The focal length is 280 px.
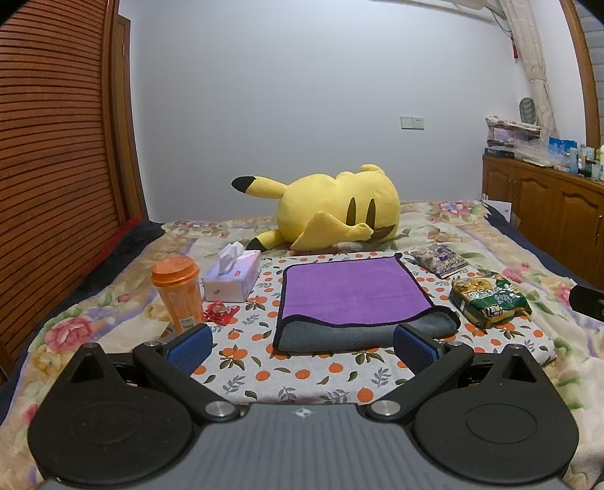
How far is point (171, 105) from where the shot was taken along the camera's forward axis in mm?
1589

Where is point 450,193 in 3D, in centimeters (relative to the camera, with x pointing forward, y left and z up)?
(184.5, -108.2, 49.7)

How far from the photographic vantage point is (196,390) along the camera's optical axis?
6.7 centimetres

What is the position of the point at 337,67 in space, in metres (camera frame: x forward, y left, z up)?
(1.521, -0.212, 1.272)

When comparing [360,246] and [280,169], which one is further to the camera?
[280,169]

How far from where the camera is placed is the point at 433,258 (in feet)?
2.068

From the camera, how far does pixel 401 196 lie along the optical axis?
186.7 cm

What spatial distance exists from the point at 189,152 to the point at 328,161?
3.166 feet

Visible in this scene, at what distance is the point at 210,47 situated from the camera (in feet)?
4.686

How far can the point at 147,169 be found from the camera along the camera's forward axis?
177.2 cm

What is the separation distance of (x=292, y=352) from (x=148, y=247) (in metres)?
0.691

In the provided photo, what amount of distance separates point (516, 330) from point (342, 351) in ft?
1.069

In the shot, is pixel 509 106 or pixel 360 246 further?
pixel 509 106

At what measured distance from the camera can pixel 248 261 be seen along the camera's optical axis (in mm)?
618

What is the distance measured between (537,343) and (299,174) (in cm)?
169.9

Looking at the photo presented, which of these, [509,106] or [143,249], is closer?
[143,249]

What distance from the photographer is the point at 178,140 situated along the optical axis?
5.564ft

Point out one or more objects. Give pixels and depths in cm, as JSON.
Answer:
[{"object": "orange cup", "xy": [177, 292], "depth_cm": 40.6}, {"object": "tissue box", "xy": [231, 281], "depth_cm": 54.7}, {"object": "orange-print cloth", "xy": [302, 362], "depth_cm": 39.7}, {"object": "red wrapper", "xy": [220, 312], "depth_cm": 51.0}, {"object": "bed", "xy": [75, 313], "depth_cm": 46.1}]
